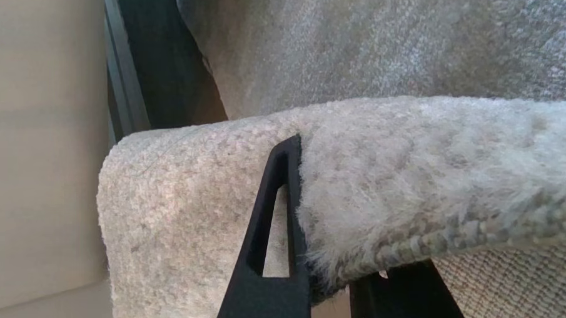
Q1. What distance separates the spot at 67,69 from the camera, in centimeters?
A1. 26.8 cm

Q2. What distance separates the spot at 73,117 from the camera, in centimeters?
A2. 30.5 cm

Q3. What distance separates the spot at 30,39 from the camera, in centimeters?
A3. 23.1 cm

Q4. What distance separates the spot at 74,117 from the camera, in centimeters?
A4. 30.7 cm

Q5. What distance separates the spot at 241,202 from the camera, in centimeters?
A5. 15.0 cm

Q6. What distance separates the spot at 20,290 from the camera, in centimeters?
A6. 54.5 cm

